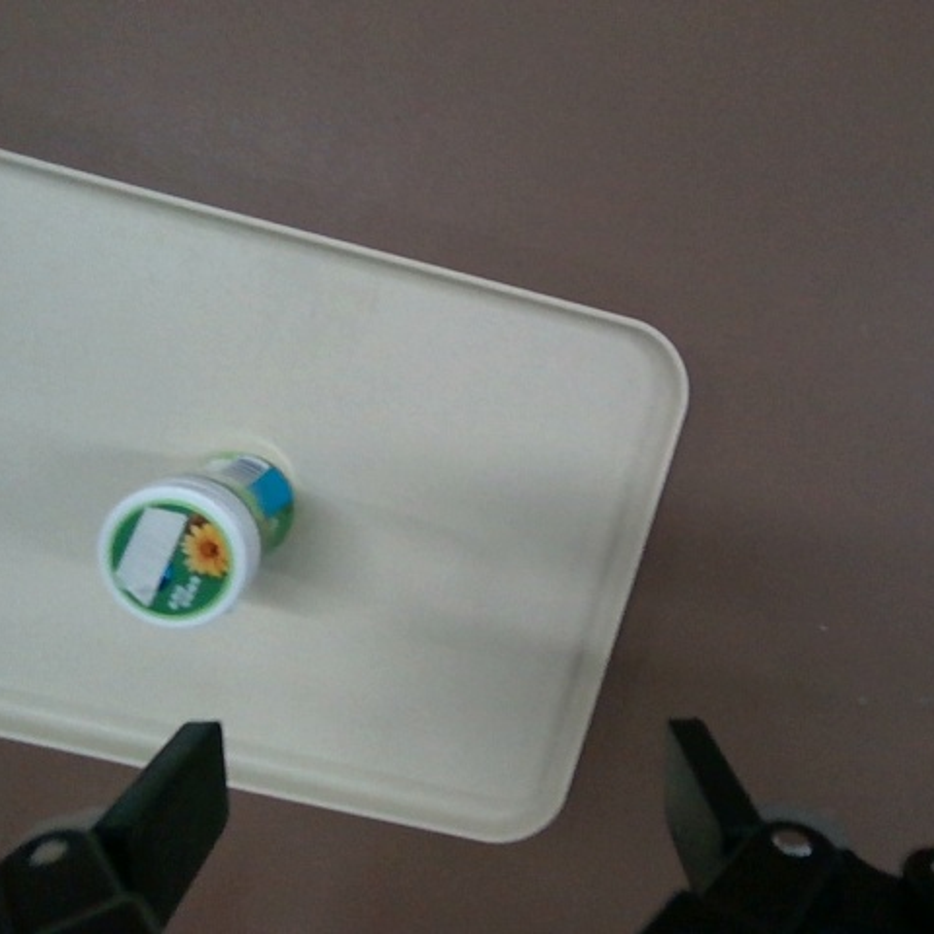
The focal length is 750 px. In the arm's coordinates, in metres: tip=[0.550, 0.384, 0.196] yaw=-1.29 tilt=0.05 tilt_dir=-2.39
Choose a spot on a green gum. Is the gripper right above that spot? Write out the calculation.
Green gum: at (189, 545)
Spot straight below the gripper: (466, 505)
Offset right in the picture ≈ -0.098 m
Offset up in the picture ≈ 0.008 m (measured in the arm's xy plane; from this camera angle, the point appears below the landing spot)
Picture right, in the arm's axes = (cos(yaw), sin(yaw)) = (cos(-1.29), sin(-1.29)) = (0.277, -0.961)
Picture up, in the arm's axes = (-sin(yaw), cos(yaw)) = (0.961, 0.277)
Move = offset right · picture right + offset up · picture up = -0.098 · (0.277, -0.961) + 0.008 · (0.961, 0.277) = (-0.019, 0.096) m
Goal = tip + move = (0.550, 0.384) + (-0.019, 0.096) = (0.531, 0.480) m
Distance to move = √((-0.019)² + 0.096²) = 0.098 m
Lined up (within 0.02 m)? 0.098 ≥ 0.02, so no
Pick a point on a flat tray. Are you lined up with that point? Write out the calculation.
Flat tray: at (450, 643)
Spot straight below the gripper: (466, 505)
Offset right in the picture ≈ -0.011 m
Offset up in the picture ≈ -0.070 m
Picture right, in the arm's axes = (cos(yaw), sin(yaw)) = (cos(-1.29), sin(-1.29)) = (0.277, -0.961)
Picture up, in the arm's axes = (-sin(yaw), cos(yaw)) = (0.961, 0.277)
Move = offset right · picture right + offset up · picture up = -0.011 · (0.277, -0.961) + (-0.070) · (0.961, 0.277) = (-0.070, -0.009) m
Goal = tip + move = (0.550, 0.384) + (-0.070, -0.009) = (0.480, 0.375) m
Distance to move = √((-0.070)² + (-0.009)²) = 0.071 m
Lined up (within 0.02 m)? 0.071 ≥ 0.02, so no
